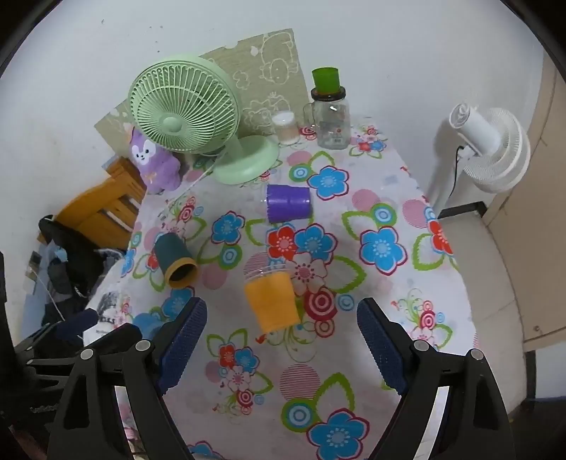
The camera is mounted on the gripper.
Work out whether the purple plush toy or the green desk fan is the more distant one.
purple plush toy
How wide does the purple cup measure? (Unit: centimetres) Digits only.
7.0
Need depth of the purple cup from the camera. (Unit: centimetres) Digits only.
35.0
